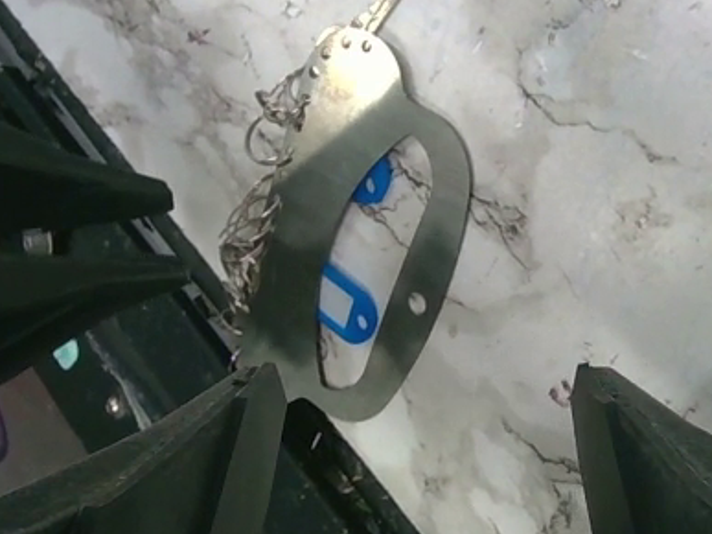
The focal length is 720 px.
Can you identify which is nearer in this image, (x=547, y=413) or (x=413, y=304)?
(x=547, y=413)

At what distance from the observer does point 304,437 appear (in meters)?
0.314

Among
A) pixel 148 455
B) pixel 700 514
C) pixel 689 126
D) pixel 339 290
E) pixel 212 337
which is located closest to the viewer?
pixel 700 514

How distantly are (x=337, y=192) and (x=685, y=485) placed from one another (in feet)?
0.669

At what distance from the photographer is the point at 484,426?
238 millimetres

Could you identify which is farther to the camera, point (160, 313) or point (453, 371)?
point (160, 313)

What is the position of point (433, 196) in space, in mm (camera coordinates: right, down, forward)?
(26, -24, 243)

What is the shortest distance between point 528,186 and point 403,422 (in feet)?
0.324

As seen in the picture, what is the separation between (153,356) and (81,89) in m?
0.139

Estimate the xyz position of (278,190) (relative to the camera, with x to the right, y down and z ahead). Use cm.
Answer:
(-3.0, -3.0, 29.3)

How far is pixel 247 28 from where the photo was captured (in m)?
0.297

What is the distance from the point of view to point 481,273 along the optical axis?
0.765ft

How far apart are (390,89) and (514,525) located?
0.503 feet

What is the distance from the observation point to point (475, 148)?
23.0 cm

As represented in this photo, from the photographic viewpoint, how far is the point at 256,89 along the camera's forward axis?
296 mm

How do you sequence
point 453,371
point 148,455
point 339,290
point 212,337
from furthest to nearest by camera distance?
point 212,337, point 339,290, point 453,371, point 148,455

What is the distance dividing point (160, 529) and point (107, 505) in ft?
0.042

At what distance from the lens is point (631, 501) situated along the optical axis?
0.318ft

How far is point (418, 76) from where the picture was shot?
0.243 meters

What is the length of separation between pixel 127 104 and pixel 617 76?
0.243 meters

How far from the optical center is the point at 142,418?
373 millimetres

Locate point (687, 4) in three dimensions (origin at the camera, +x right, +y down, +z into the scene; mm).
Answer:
(87, -69, 182)
